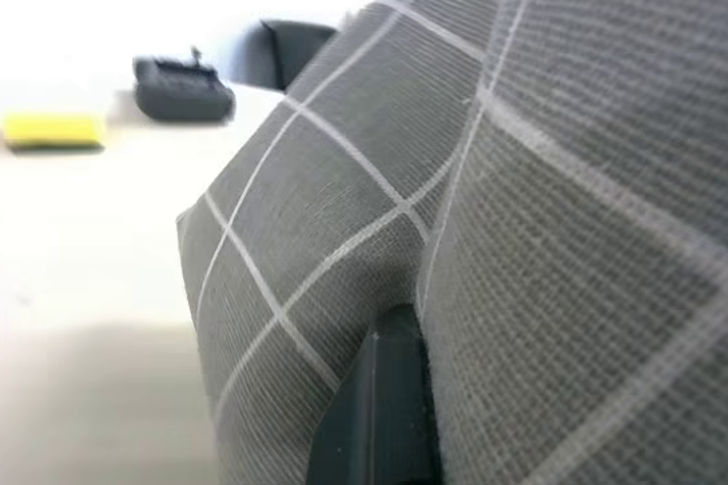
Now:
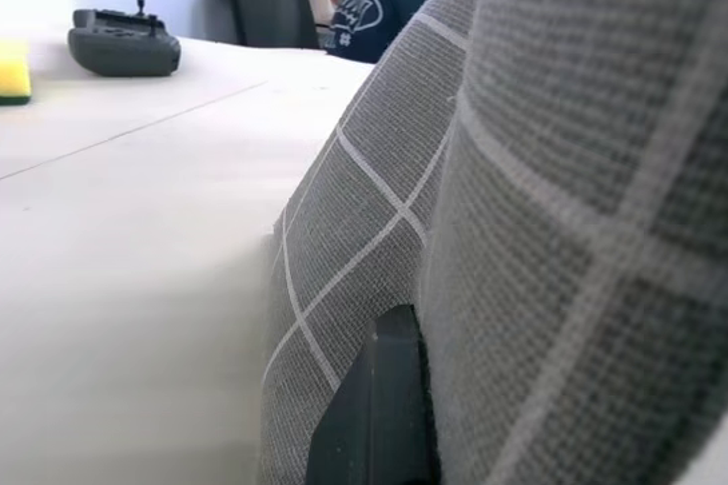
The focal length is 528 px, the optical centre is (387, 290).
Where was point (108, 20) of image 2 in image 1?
[166, 70]
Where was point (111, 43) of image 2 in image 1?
[171, 92]
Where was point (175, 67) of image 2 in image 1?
[226, 112]
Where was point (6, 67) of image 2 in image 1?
[79, 119]
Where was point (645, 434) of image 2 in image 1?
on the gripper
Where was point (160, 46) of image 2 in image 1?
[214, 94]
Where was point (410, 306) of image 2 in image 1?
on the gripper
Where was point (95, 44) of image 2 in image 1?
[156, 94]
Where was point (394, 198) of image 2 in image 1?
moved
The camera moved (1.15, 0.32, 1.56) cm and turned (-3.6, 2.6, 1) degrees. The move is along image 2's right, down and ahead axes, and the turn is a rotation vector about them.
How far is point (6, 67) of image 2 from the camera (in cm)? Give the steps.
Match in image 1: (79, 119)
Lens distortion: too large to triangulate
Depth by eye ≈ 34.2 cm
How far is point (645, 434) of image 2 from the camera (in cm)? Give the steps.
Match in image 1: it moves with the camera, so can't triangulate
Depth by eye ≈ 5.2 cm
